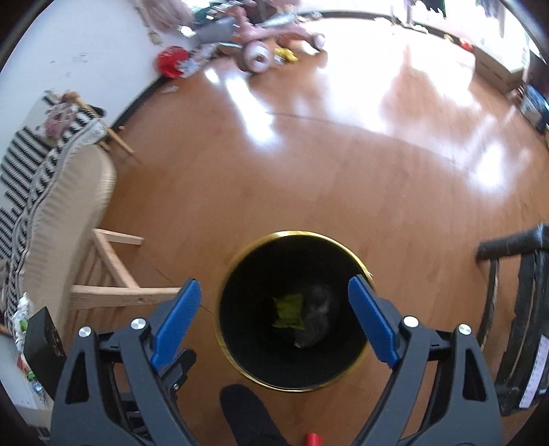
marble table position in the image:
not found
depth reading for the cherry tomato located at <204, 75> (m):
cherry tomato not visible
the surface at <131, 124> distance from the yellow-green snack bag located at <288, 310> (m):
1.90
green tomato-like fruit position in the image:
no green tomato-like fruit in view
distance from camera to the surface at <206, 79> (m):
1.26
